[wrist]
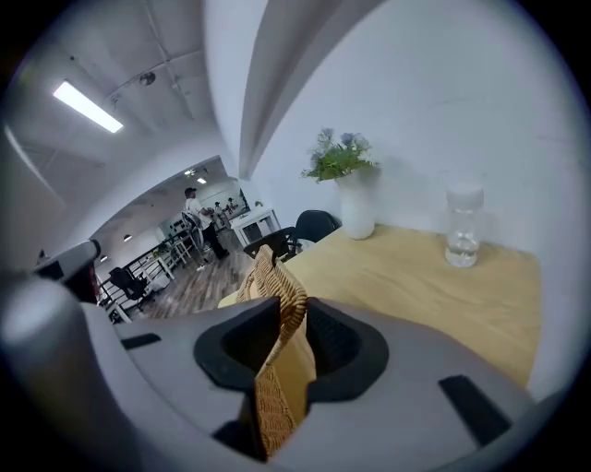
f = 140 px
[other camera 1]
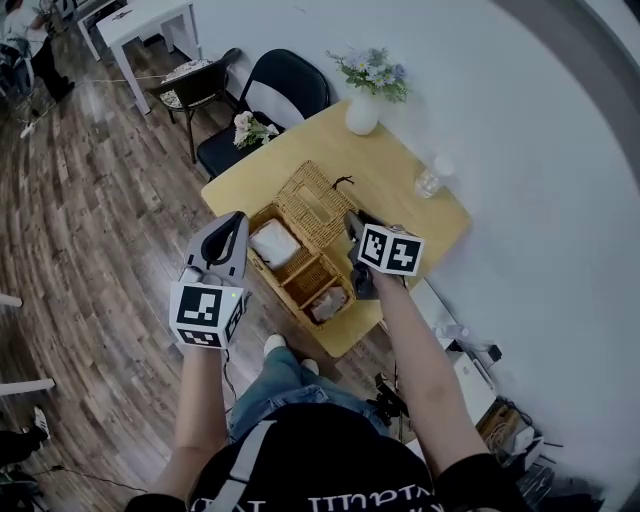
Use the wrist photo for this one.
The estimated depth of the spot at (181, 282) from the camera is 258 cm.
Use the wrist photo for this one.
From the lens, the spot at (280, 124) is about 68 cm away.
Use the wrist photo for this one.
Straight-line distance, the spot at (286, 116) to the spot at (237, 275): 215 cm.
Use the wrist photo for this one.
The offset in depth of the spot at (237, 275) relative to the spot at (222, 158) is -44 cm.
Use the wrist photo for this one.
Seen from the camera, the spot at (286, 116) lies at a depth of 59 cm.
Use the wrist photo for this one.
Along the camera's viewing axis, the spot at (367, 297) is 23 cm out.
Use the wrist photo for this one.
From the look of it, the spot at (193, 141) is 222 cm from the camera.
